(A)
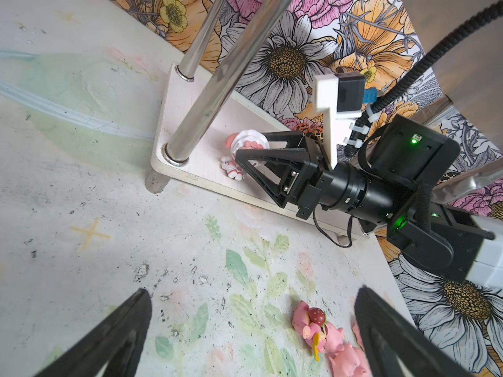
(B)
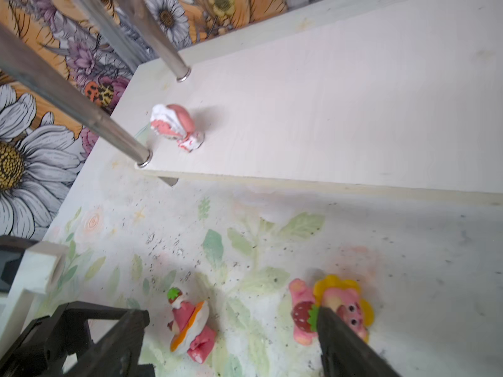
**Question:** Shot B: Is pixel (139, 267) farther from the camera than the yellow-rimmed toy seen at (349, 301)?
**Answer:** Yes

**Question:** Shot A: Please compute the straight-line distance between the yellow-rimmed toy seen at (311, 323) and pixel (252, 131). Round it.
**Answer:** 26 centimetres

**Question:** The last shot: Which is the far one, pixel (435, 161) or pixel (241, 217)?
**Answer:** Pixel (241, 217)

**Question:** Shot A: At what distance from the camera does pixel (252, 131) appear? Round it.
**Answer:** 26 centimetres

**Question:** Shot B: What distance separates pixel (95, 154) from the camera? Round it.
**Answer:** 53 centimetres

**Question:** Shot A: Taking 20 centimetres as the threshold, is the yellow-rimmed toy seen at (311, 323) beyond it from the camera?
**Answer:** Yes

